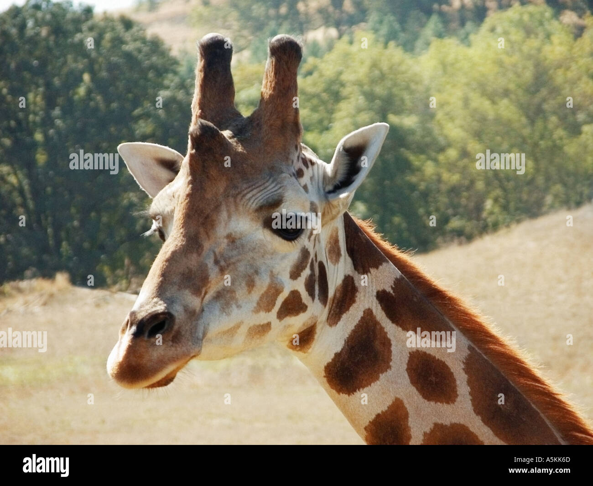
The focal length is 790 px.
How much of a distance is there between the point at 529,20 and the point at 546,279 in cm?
4059

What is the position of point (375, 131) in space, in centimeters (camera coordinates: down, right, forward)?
(-65, 47, 462)

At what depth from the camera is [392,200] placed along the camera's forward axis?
49.2 m

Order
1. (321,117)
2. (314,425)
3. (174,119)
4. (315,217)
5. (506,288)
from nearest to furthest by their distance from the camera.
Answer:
(315,217) → (314,425) → (506,288) → (174,119) → (321,117)

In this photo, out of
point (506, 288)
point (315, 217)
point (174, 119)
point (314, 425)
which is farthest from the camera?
point (174, 119)

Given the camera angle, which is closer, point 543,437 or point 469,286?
point 543,437

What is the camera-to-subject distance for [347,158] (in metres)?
4.68

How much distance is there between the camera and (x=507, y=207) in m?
53.5

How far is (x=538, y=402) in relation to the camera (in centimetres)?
465

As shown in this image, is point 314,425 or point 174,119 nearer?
point 314,425

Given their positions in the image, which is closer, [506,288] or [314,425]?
[314,425]

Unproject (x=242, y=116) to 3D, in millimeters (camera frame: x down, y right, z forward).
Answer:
(-747, -320, 4648)

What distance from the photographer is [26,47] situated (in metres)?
41.0

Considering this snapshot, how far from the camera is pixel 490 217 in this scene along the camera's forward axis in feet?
172

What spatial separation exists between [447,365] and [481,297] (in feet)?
83.4

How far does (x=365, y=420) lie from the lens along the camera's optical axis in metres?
4.48

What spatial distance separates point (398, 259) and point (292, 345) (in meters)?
0.96

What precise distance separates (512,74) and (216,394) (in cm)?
4410

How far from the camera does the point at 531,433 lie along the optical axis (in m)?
4.44

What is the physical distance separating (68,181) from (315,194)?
3724 cm

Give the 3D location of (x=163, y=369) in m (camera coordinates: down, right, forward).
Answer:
(0.59, -0.63, 3.69)

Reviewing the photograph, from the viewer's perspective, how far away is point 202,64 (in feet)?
15.5

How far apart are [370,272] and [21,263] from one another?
119ft
